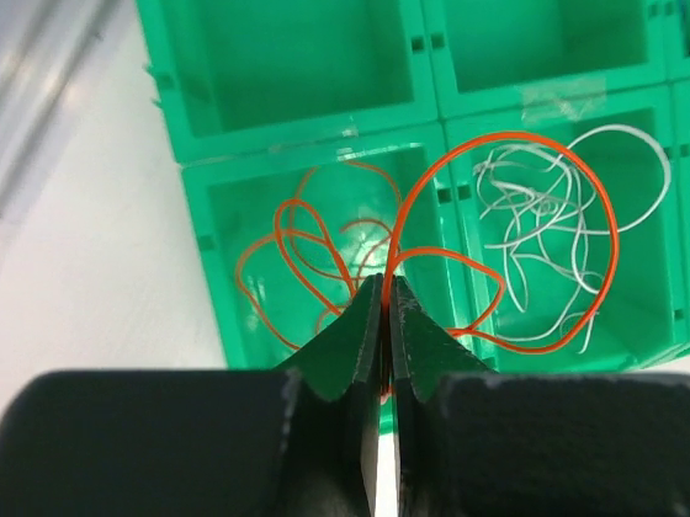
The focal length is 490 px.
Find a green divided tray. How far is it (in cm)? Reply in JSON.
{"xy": [285, 30], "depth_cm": 27.8}
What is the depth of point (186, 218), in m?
0.29
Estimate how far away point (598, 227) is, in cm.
30.7
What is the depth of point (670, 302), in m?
0.26
